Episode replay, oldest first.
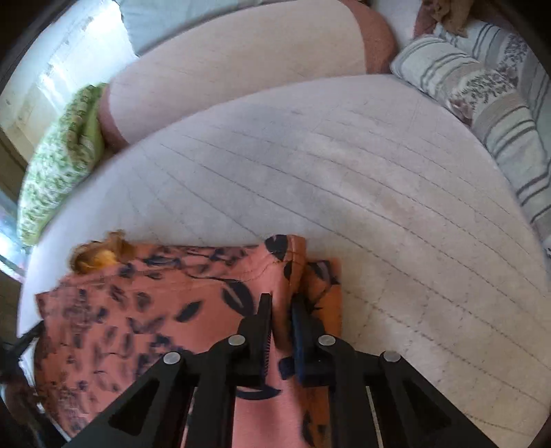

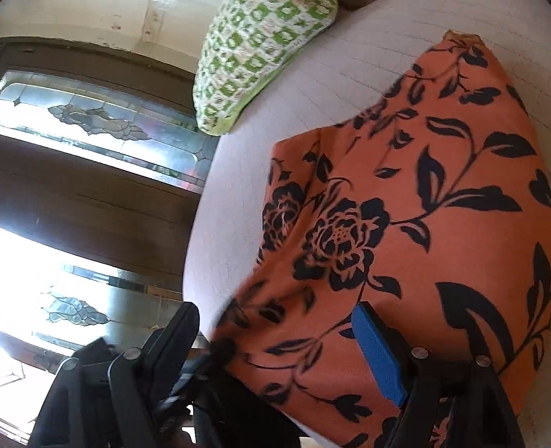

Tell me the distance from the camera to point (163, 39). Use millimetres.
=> 975
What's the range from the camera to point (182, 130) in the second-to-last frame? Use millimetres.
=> 377
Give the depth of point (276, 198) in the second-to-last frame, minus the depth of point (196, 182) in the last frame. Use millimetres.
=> -1143
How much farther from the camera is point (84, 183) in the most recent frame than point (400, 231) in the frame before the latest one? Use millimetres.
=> 771
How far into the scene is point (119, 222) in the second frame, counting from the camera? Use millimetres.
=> 1063
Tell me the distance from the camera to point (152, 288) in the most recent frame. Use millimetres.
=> 1176
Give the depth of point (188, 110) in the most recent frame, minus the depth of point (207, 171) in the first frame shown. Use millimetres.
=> 987
